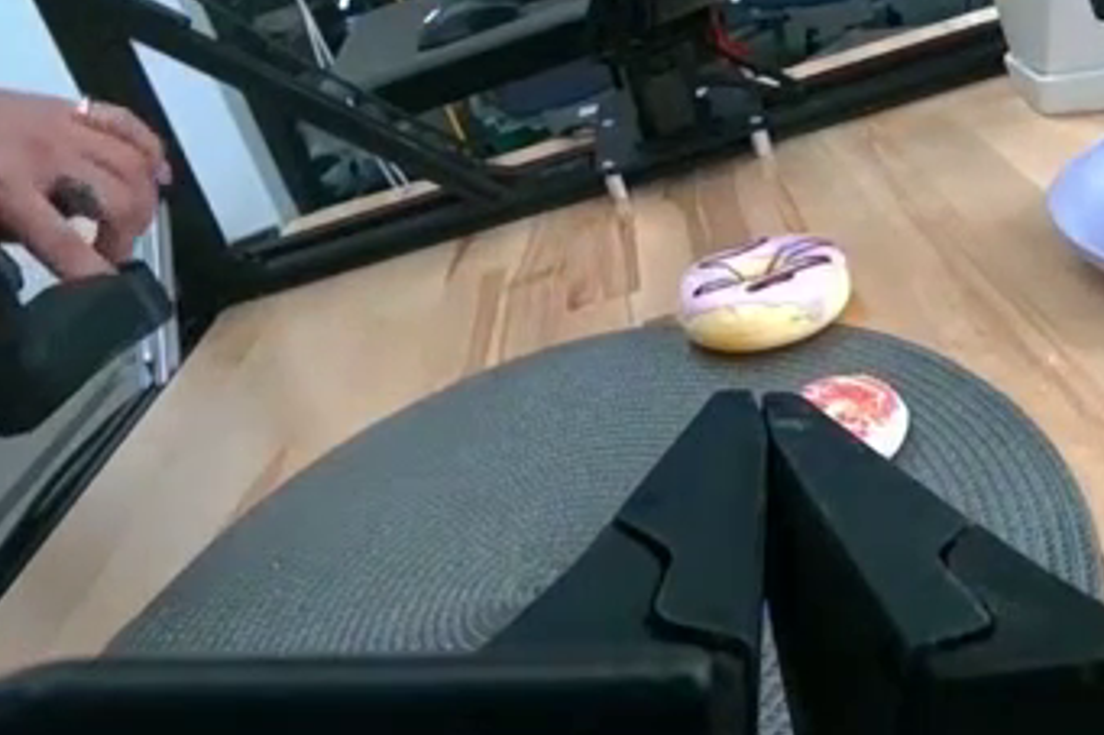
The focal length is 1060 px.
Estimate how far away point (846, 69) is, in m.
0.801
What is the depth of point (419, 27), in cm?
128.2
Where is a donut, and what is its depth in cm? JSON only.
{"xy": [768, 286], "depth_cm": 47.3}
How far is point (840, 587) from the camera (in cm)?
7.2
